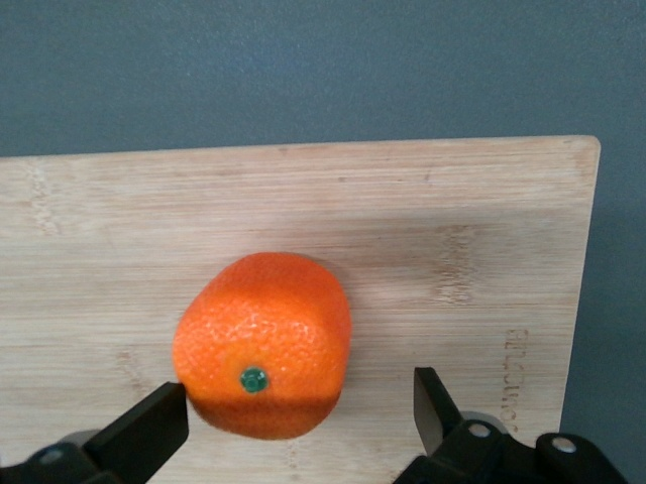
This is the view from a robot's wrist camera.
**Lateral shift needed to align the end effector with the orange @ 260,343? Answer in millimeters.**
left by 11 millimetres

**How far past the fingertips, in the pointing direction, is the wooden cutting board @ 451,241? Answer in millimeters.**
about 9 millimetres

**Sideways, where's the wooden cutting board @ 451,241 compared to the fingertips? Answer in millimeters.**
right by 64 millimetres

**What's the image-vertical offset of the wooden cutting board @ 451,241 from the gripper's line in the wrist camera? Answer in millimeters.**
up by 64 millimetres

